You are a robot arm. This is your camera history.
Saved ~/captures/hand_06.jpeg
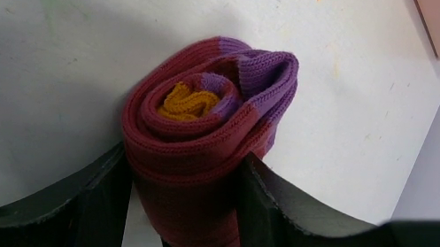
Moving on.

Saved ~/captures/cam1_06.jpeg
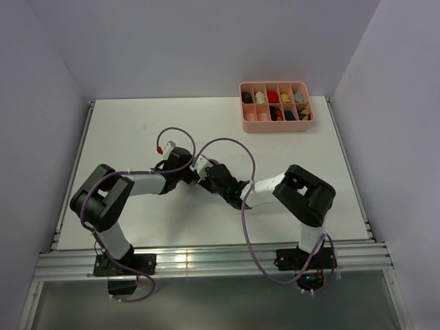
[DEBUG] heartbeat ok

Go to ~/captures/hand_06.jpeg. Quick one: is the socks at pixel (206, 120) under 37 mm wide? No
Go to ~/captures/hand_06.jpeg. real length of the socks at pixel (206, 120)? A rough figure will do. About 98 mm
